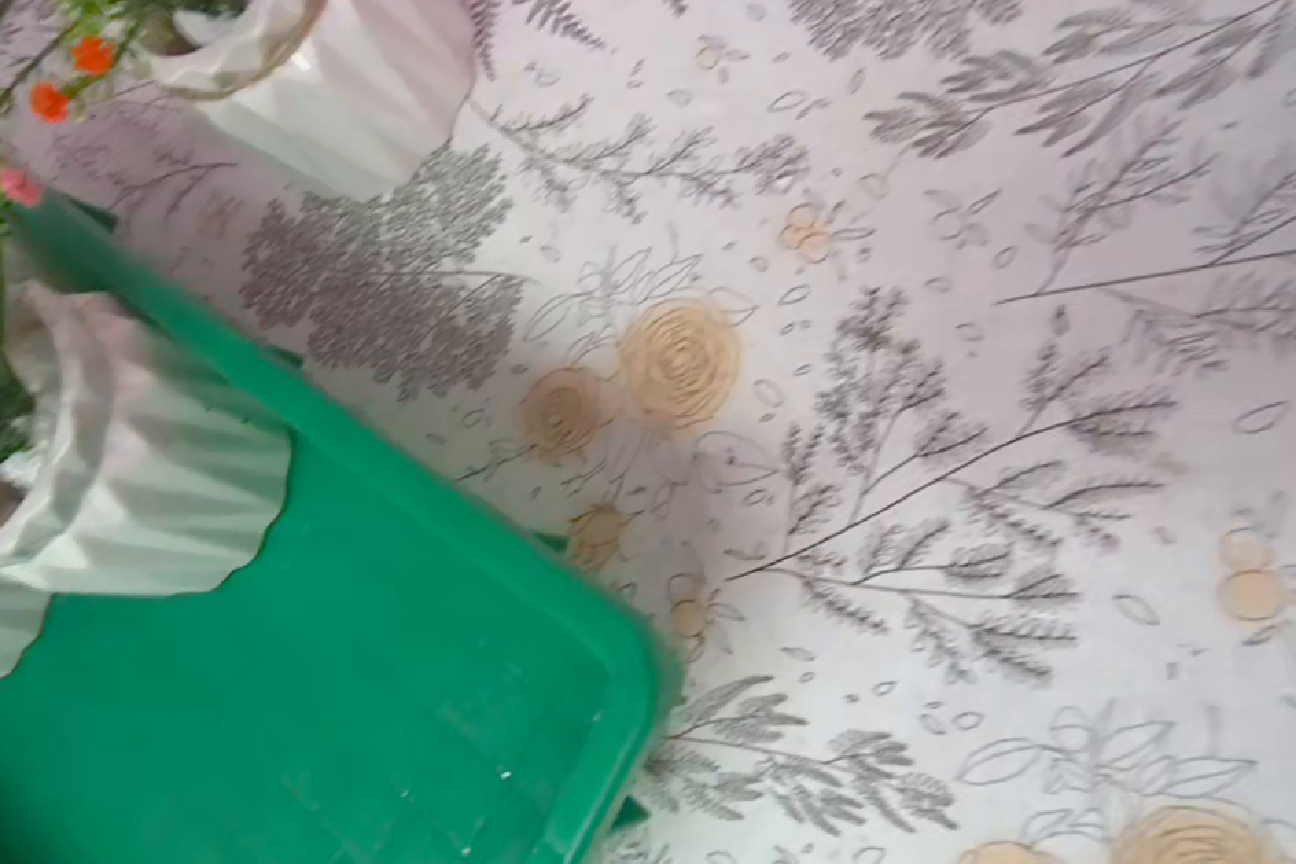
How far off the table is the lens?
25.6 centimeters
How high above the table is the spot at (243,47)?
7.7 centimeters
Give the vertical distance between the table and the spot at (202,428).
4.3 centimeters
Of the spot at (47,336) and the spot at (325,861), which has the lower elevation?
The spot at (325,861)
